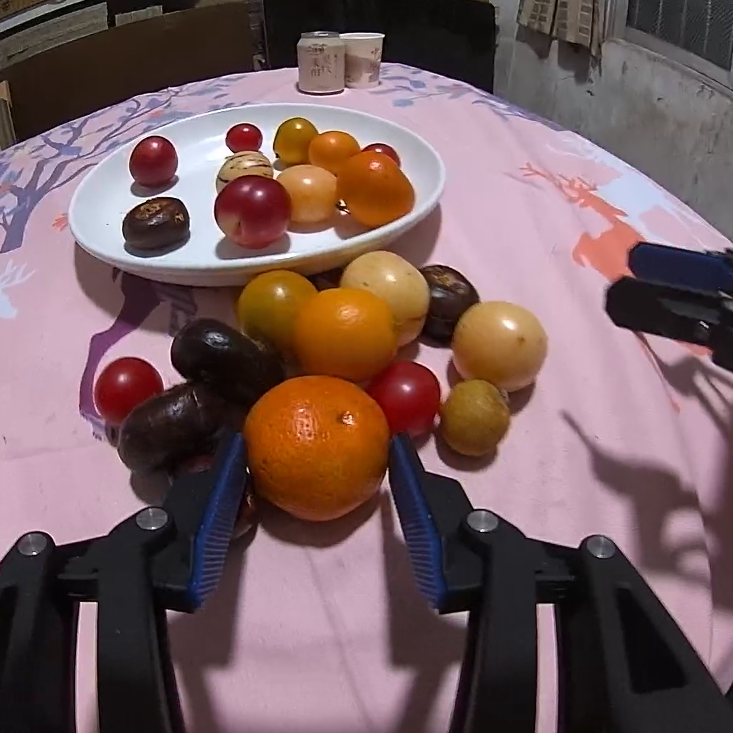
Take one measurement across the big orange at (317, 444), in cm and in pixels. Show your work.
Actual span ≈ 4.4 cm
Edge pixels: (307, 376), (329, 519)
Span in the image = √((329 - 307)² + (519 - 376)²) = 145 px
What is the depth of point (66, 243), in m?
0.254
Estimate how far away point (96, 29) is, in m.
0.880
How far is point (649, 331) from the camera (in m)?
0.106
